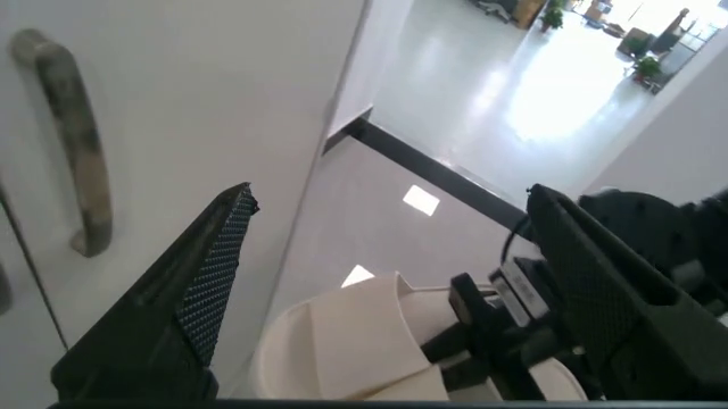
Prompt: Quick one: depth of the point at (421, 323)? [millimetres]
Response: 349 millimetres

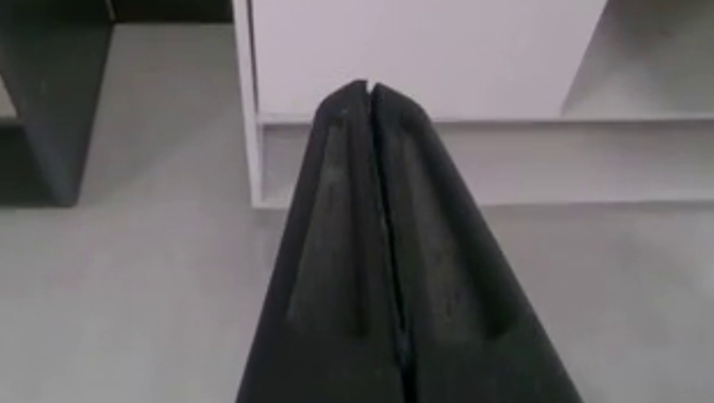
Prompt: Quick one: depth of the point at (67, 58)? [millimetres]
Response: 742 millimetres

